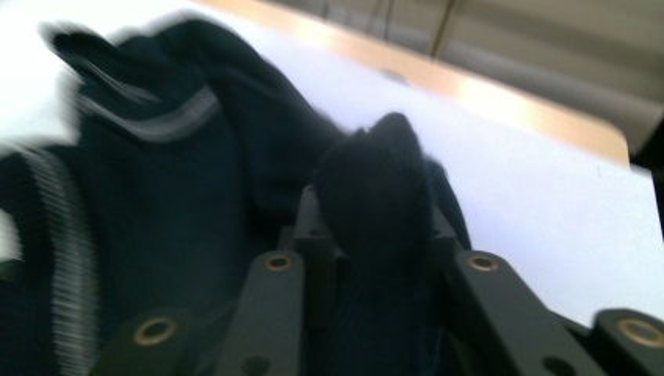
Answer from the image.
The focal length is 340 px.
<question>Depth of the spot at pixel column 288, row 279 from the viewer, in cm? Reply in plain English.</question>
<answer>The spot at pixel column 288, row 279 sits 6.6 centimeters from the camera.</answer>
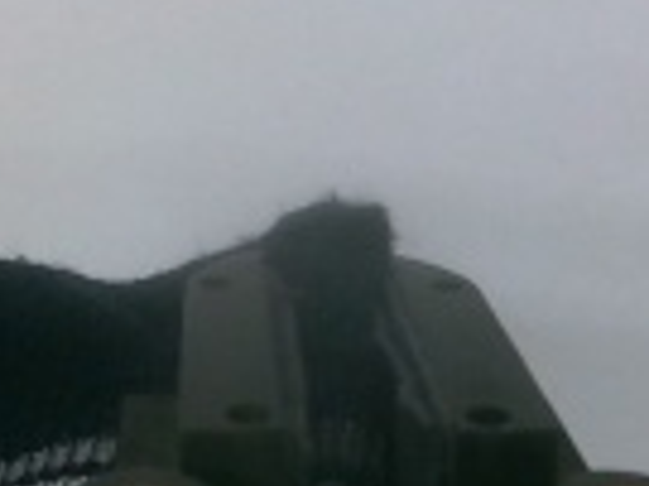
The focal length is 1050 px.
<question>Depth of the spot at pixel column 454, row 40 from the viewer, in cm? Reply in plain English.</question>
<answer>The spot at pixel column 454, row 40 sits 23.4 centimeters from the camera.</answer>
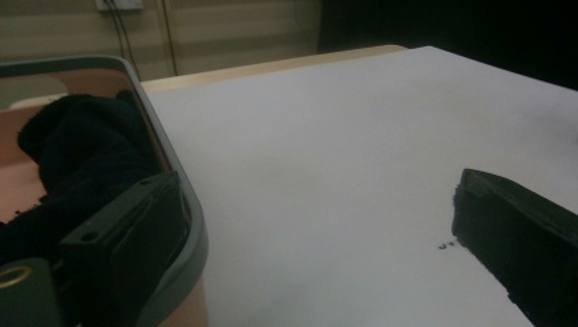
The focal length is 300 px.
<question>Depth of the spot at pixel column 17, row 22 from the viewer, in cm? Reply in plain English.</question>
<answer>The spot at pixel column 17, row 22 sits 106.5 centimeters from the camera.</answer>
